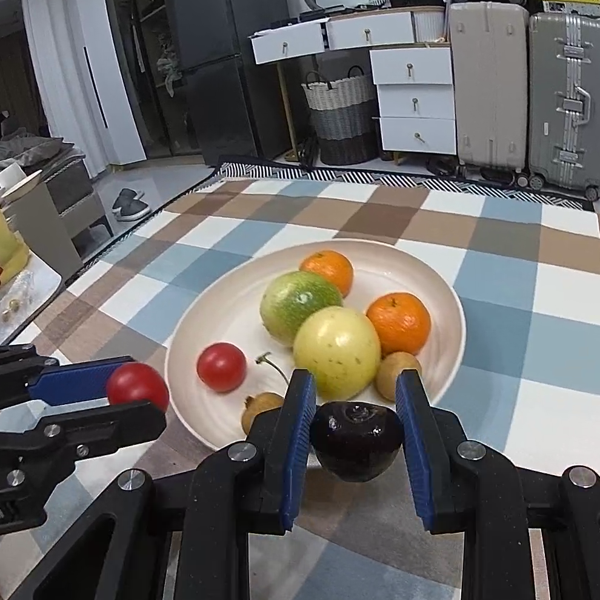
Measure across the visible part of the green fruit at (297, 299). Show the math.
Real size: about 4.8 cm
Opposite edges: (265, 326), (324, 279)
Size in pixels = sqrt((324 - 265)^2 + (326 - 279)^2) = 75 px
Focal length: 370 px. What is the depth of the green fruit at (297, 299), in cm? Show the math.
Distance from the camera = focal length * real size / size in pixels = 370 * 4.8 / 75 = 23.7 cm
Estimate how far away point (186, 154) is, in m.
2.415
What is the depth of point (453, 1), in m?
1.088
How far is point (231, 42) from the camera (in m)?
1.547
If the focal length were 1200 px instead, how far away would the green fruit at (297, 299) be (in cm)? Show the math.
Distance from the camera = focal length * real size / size in pixels = 1200 * 4.8 / 75 = 76.8 cm
